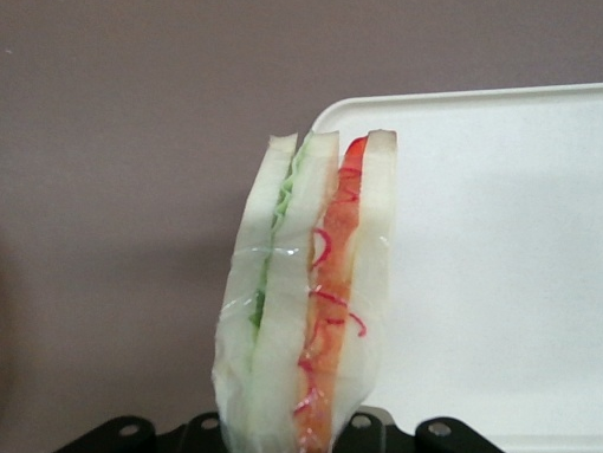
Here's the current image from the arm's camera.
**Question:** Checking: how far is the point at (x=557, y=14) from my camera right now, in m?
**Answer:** 0.297 metres.

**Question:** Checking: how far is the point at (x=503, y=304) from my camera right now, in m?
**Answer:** 0.315 metres.

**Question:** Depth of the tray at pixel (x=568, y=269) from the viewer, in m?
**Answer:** 0.307 metres.

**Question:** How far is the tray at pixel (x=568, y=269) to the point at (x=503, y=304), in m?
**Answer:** 0.051 metres.

